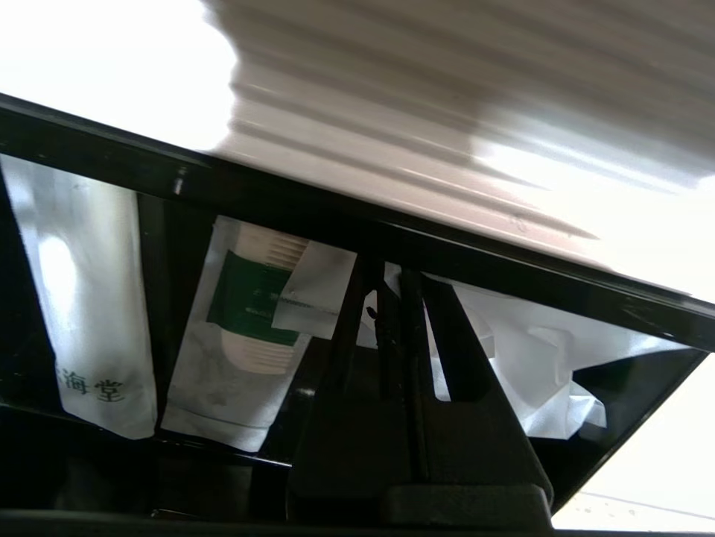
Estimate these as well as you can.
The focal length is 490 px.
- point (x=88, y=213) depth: 12.3 centimetres
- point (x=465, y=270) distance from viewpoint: 8.3 centimetres
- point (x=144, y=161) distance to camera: 7.2 centimetres
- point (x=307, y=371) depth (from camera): 16.4 centimetres
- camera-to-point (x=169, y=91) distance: 7.0 centimetres
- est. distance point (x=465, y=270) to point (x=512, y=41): 3.6 centimetres
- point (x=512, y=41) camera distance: 6.8 centimetres
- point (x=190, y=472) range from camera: 18.4 centimetres
